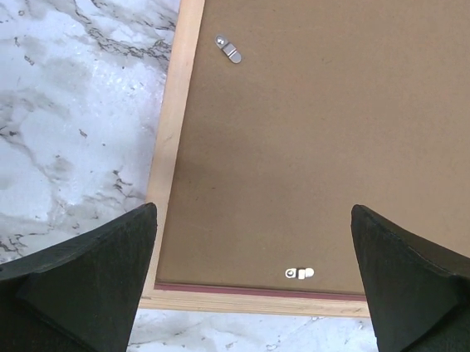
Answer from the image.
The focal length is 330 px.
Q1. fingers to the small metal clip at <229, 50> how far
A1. About 129 mm from the small metal clip at <229, 50>.

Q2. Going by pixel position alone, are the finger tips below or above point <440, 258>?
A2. The finger tips appear above point <440, 258> in the photo.

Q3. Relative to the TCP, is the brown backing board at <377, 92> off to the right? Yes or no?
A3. yes

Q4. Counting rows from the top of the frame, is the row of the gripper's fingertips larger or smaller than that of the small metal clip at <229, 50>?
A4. The row number is larger for the gripper's fingertips.

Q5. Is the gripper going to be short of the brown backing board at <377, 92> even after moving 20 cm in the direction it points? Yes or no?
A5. no

